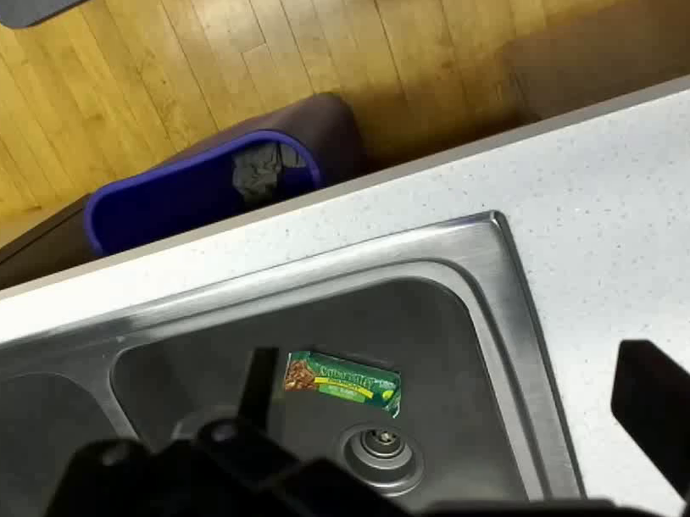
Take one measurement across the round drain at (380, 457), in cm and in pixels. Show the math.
True size ≈ 10.8 cm
Edge pixels: (347, 431), (416, 484)
Size in the image = √((416 − 347)² + (484 − 431)²) = 87 px
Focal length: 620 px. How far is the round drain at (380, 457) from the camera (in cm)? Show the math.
Distance from the camera = focal length × true size ÷ size in the image = 620 × 10.8 ÷ 87 = 77.0 cm
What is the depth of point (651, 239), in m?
0.439
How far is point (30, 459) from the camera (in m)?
0.868
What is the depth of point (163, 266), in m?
0.528
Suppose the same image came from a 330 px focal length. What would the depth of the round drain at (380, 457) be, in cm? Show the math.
Distance from the camera = focal length × true size ÷ size in the image = 330 × 10.8 ÷ 87 = 41.0 cm
